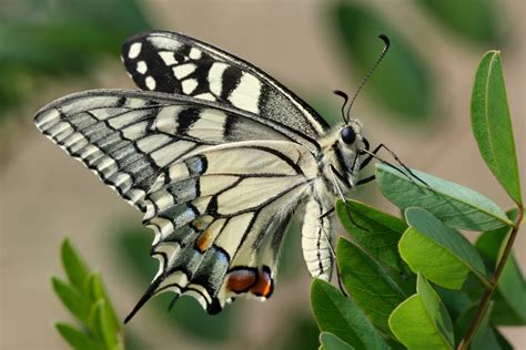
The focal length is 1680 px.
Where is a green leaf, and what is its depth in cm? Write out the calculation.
Pixel: (495, 124)
Opposite edges: (484, 55), (519, 205)
Apparent size = √((519 - 484)² + (205 - 55)²) = 154 px
Actual size ≈ 2.0 cm
Depth = focal length · actual size / apparent size = 1680 · 2.0 / 154 = 21.8 cm
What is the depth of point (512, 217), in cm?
22.5
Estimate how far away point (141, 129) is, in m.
0.28
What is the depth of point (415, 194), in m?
0.22
